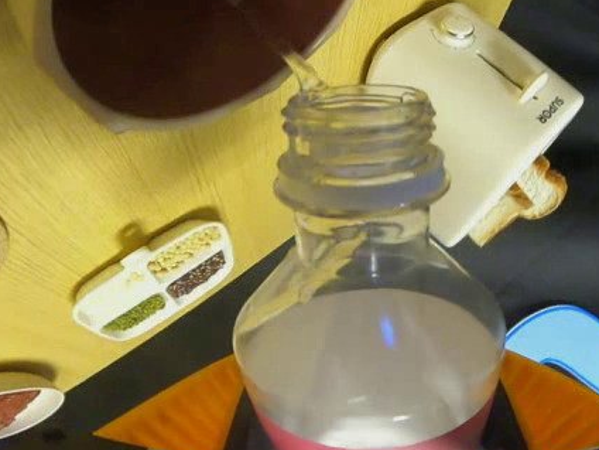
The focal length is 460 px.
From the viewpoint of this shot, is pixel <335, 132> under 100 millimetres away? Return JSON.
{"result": true}
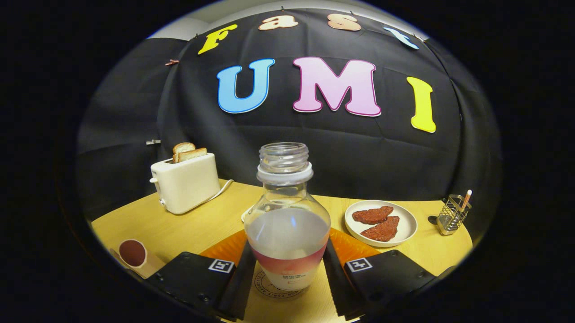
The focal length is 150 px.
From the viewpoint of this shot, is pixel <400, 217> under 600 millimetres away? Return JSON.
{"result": true}
